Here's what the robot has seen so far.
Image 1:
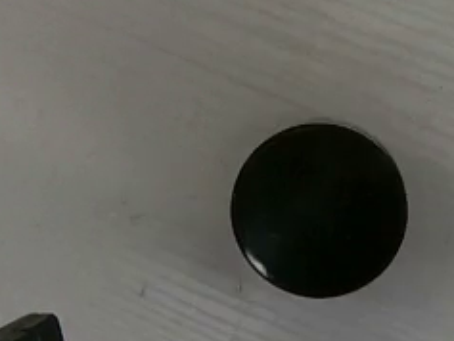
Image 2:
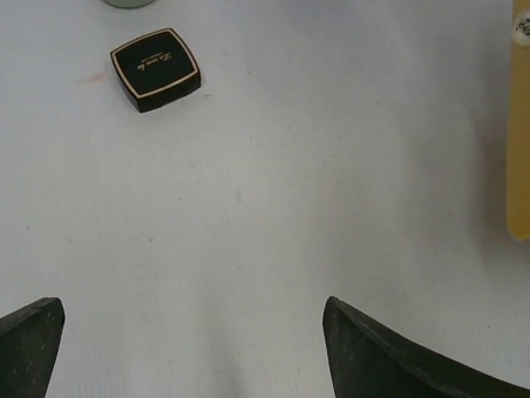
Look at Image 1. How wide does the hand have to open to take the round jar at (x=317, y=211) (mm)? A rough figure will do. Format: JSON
{"estimate_mm": 44}
